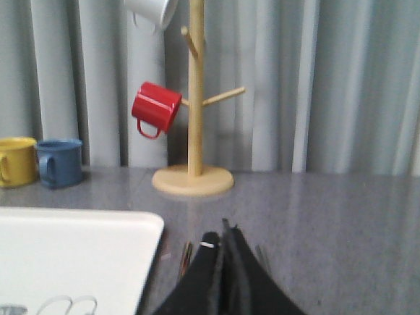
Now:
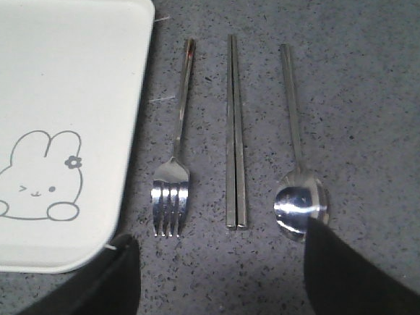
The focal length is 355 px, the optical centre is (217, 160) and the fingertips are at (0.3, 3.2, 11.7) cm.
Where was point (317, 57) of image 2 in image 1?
[285, 253]
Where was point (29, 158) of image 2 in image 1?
out of view
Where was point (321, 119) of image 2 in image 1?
[292, 291]
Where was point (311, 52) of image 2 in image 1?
[280, 250]
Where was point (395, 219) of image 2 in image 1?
out of view
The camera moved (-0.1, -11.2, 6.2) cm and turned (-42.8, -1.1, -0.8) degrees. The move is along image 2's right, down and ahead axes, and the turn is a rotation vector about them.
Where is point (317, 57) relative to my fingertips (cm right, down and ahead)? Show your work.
Match in image 1: (285, 253)
Lens distortion: small
With the camera's turn undone = (285, 253) rotated by (42.8, 1.1, 0.8) degrees = (300, -29)
Disparity in y = -29 - 57 = -86 px
Pixels from centre = -29 - 160 = -189 px
Depth = (focal length * move down - pixels from centre * move ahead) / disparity = (355 * (-11.2) - (-189) * 6.2) / (-86) = (-3976 - (-1171.8)) / (-86) = -2804.2 / (-86) = 32.6 cm
Right of the camera = (x - centre x) * depth / focal length = (317 - 217) * 32.6 / 355 = 9.2 cm
Down from the camera = (y - centre y) * depth / focal length = (57 - 160) * 32.6 / 355 = -9.5 cm
From the fingertips = (right, down, depth) - fingertips = (9.2, -9.5, 32.6) - (0.3, 3.2, 11.7) = (8.9, -12.7, 20.9) cm
Would closing now pinch that exact spot? no
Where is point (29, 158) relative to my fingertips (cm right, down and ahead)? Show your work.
Match in image 1: out of view, so can't triangulate
Depth by eye ≈ 25.6 cm
Right of the camera ≈ -13.4 cm
Down from the camera ≈ -0.1 cm
From the fingertips = (right, down, depth) - fingertips = (-13.4, -0.1, 25.6) - (0.3, 3.2, 11.7) = (-13.7, -3.3, 13.9) cm
Would closing now pinch that exact spot? no
